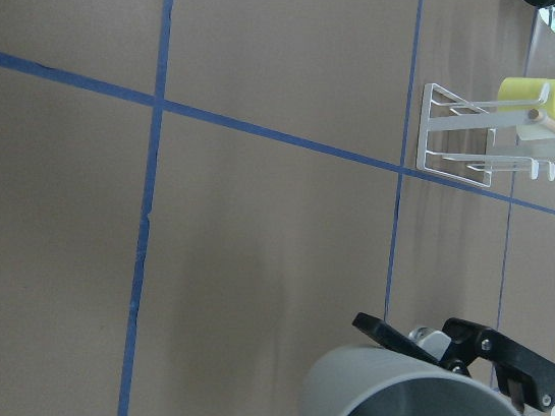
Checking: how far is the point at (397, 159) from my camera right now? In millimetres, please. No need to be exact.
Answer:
around 688 mm
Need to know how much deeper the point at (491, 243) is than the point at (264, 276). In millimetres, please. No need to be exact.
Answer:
around 383 mm
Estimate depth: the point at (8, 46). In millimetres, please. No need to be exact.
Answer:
around 355 mm
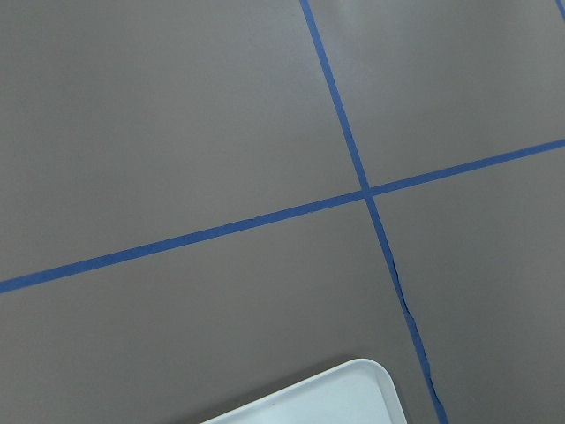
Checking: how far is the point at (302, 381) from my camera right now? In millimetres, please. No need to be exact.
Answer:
around 392 mm
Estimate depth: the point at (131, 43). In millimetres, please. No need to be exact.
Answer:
around 430 mm
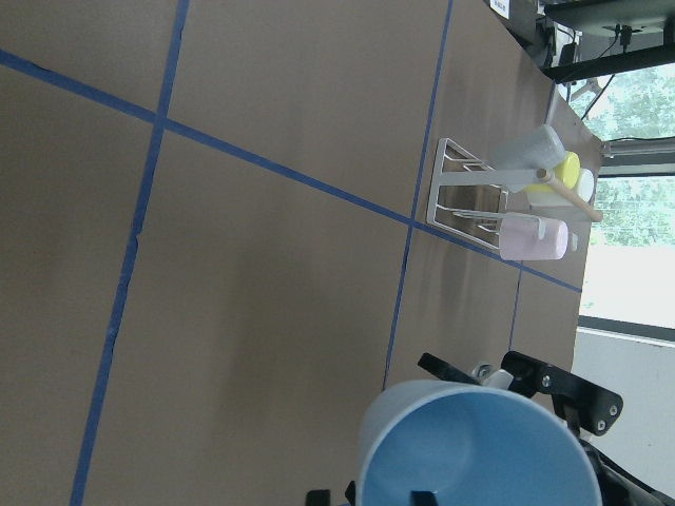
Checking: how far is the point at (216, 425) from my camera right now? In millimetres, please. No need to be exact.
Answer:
around 495 mm
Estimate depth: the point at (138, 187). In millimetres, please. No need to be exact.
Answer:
around 420 mm
